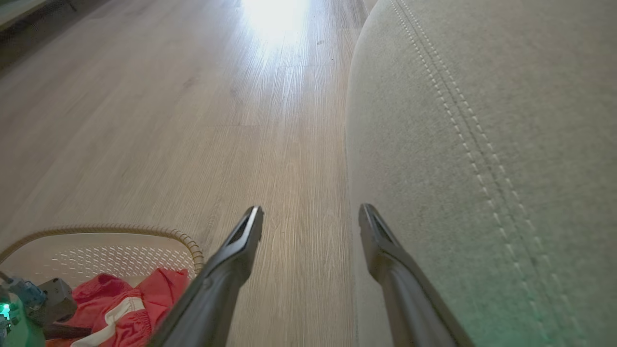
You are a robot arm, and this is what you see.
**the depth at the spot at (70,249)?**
302 millimeters

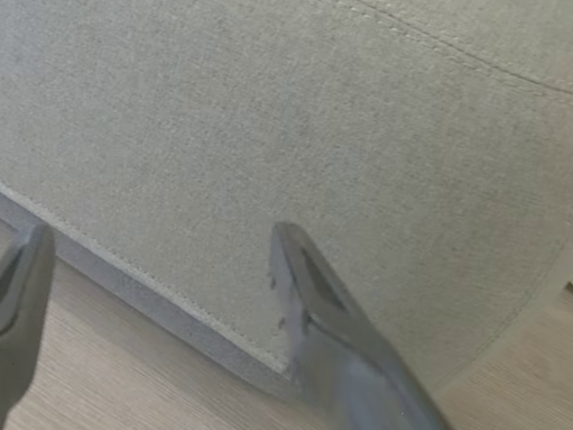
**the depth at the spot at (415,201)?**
263 millimeters

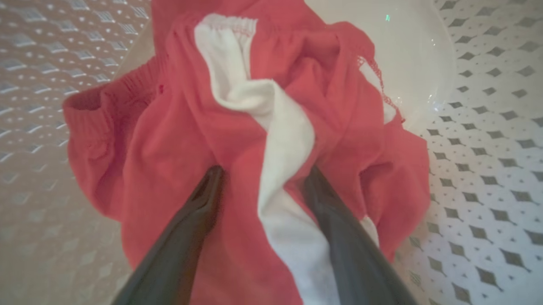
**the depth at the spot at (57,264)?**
211 millimeters

